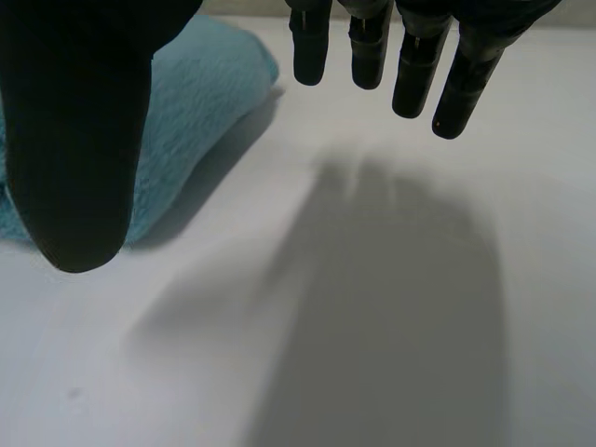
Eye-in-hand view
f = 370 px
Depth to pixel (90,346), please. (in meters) 0.194 m
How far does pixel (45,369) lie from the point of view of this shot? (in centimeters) 18.7 cm
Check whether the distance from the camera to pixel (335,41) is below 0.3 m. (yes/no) no
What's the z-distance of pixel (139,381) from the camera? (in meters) 0.181 m
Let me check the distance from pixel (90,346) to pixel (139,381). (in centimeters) 3.6 cm
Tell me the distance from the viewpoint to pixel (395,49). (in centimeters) 46.5 cm
